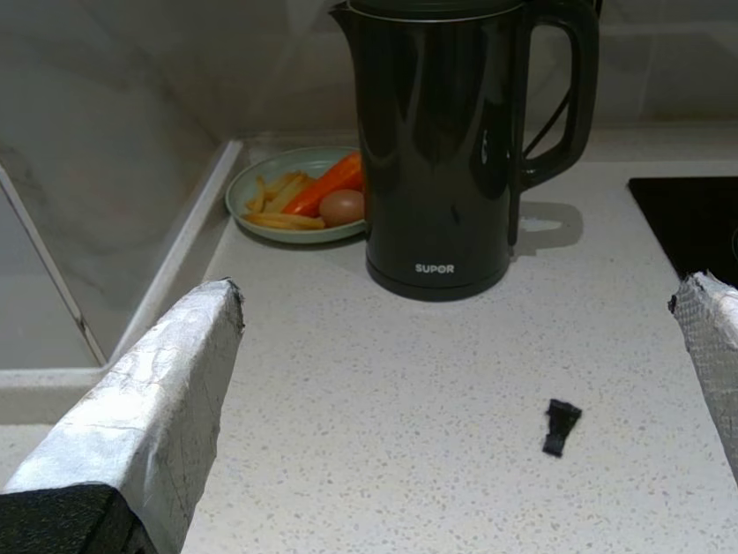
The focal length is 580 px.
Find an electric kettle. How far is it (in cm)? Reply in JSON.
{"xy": [436, 150], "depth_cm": 44.0}
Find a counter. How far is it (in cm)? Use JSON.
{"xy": [390, 494], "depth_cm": 37.8}
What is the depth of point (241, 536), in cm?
35.9
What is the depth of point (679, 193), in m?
0.649
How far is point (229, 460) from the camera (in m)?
0.403
